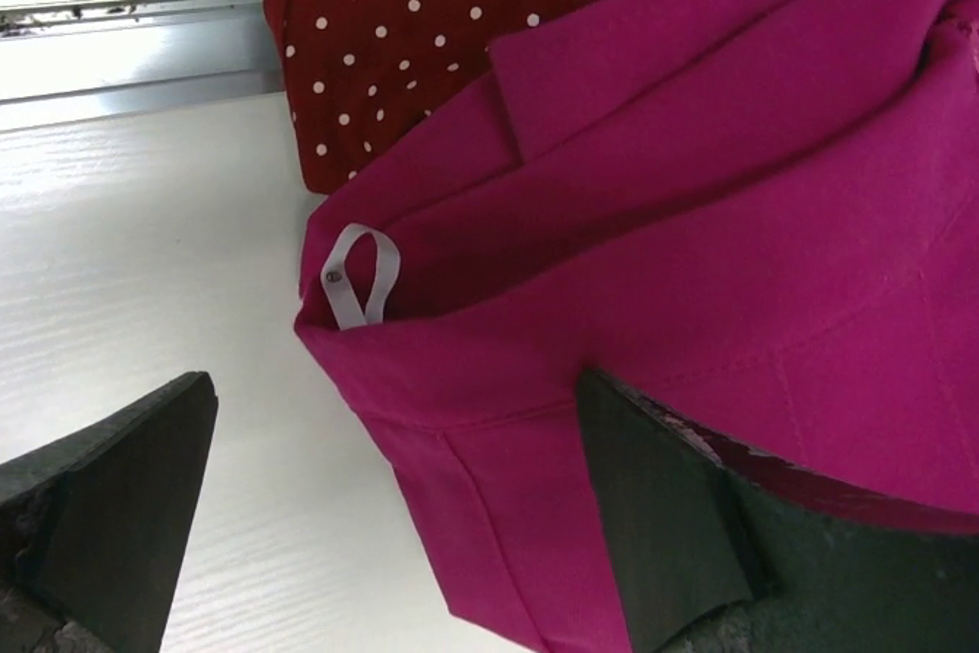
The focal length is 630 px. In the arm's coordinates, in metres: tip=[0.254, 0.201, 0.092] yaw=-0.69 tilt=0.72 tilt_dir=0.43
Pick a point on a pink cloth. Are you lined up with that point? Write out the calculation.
Pink cloth: pixel (691, 209)
Where the gripper would land if it went straight down: (378, 368)
Offset right in the image ≈ 0.059 m
Offset up in the image ≈ 0.041 m
Image right, in the arm's axes = (cos(yaw), sin(yaw)) = (cos(-0.69), sin(-0.69)) = (0.771, -0.637)
Image up, in the arm's axes = (-sin(yaw), cos(yaw)) = (0.637, 0.771)
Move = offset right * image right + offset up * image up = 0.059 * (0.771, -0.637) + 0.041 * (0.637, 0.771) = (0.072, -0.006) m
Target = tip + move = (0.254, 0.201) + (0.072, -0.006) = (0.326, 0.195) m
Distance to move = sqrt(0.072^2 + (-0.006)^2) = 0.072 m
Lined up (within 0.02 m)? 0.072 >= 0.02, so no
